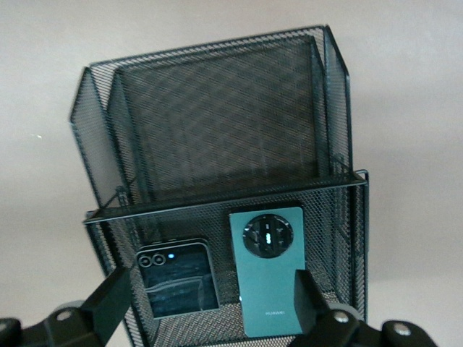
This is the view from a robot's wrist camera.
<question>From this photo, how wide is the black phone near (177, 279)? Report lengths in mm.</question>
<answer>About 69 mm.</answer>
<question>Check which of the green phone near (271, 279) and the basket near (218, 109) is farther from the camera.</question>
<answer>The basket is the farther one.</answer>
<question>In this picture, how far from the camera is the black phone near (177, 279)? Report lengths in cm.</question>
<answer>27.8 cm.</answer>
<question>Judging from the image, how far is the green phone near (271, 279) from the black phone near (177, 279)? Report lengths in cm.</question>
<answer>Straight line: 9.4 cm.</answer>
